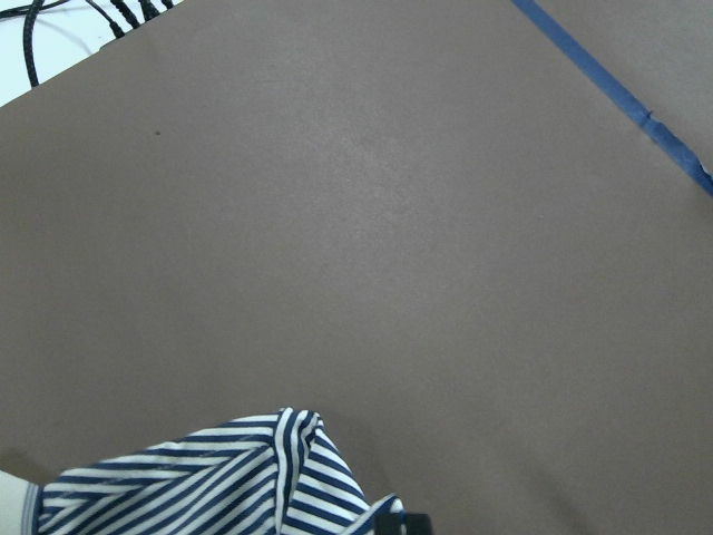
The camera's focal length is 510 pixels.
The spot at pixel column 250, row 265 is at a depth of 25.7 cm.
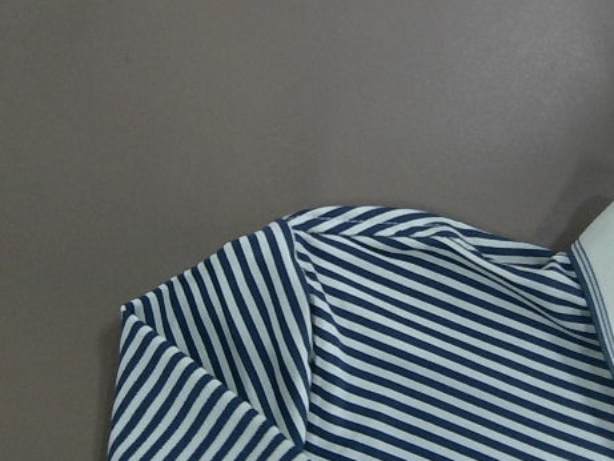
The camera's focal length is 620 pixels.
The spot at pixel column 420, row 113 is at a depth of 25.8 cm.
